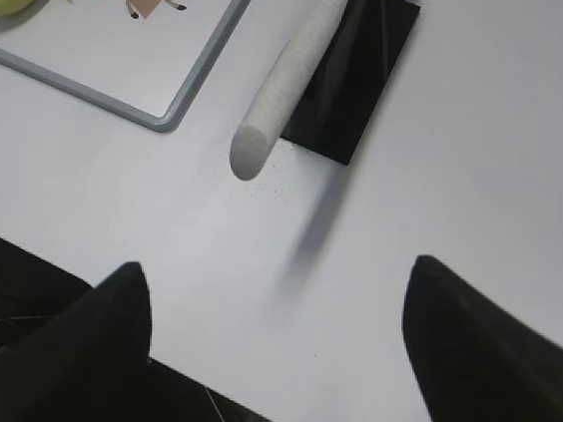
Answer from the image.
Operator: The spot at pixel (116, 181) vs the spot at pixel (11, 360), which is nearer the lens?
(A) the spot at pixel (11, 360) (B) the spot at pixel (116, 181)
Robot: A
Operator: Estimate how far from the lens the spot at pixel (77, 181) is.
(A) 37 centimeters (B) 18 centimeters (C) 9 centimeters
Robot: A
Operator: Distance of the spot at pixel (16, 81) from the lens?
(A) 39 centimeters (B) 5 centimeters (C) 10 centimeters (D) 20 centimeters
Robot: A
Operator: How far is the spot at pixel (323, 88) from where the picture was taken?
(A) 19 centimeters (B) 12 centimeters (C) 29 centimeters (D) 45 centimeters
Robot: C
Operator: Camera distance of the spot at pixel (364, 338)?
(A) 19 centimeters (B) 33 centimeters
Robot: B
Operator: What depth would a depth sensor at the camera report for the spot at pixel (531, 290)?
(A) 8 centimeters (B) 4 centimeters (C) 17 centimeters (D) 34 centimeters
Robot: D
